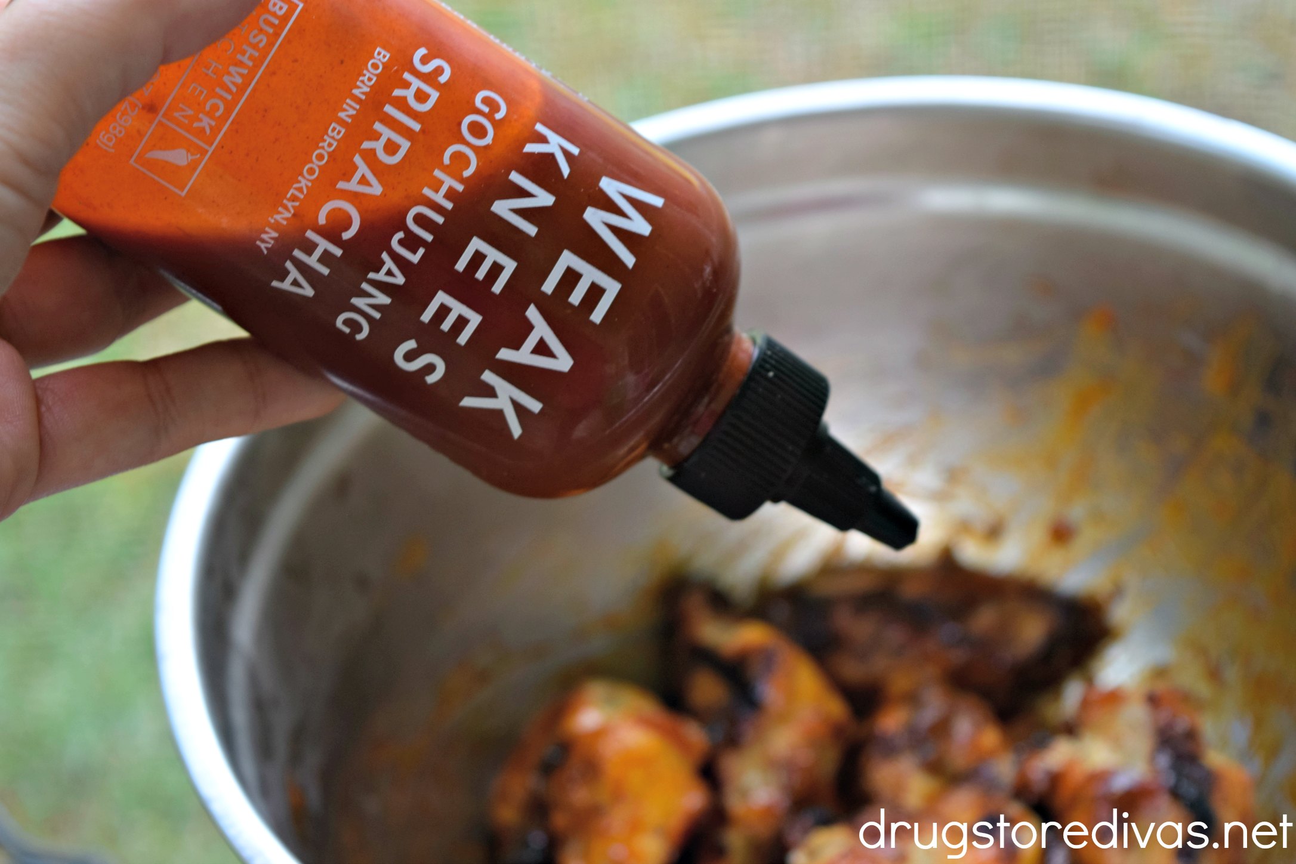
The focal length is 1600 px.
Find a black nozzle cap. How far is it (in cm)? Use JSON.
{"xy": [788, 455], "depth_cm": 28.0}
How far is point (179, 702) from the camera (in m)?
0.289
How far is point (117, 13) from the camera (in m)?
0.230
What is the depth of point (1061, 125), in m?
0.342
